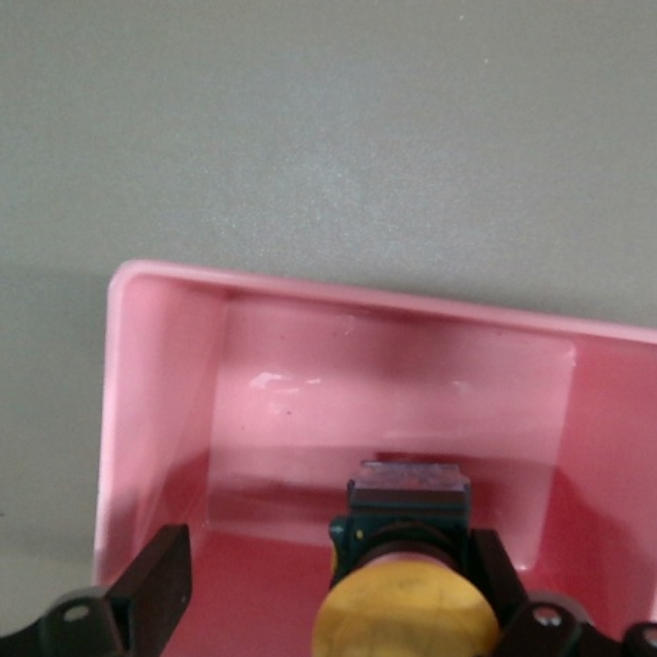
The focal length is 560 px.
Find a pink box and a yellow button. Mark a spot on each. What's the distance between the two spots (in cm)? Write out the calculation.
Pink box: at (253, 387), depth: about 20.2 cm
Yellow button: at (403, 624), depth: about 11.6 cm
Difference in the image plane: about 6.6 cm
Depth difference = 20.2 - 11.6 = 8.6 cm
Total distance = sqrt(difference in the image plane^2 + depth difference^2) = sqrt(6.6^2 + 8.6^2) = 10.8 cm
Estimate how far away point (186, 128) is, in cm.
19.2
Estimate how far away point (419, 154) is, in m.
0.19
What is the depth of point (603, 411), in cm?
17.6
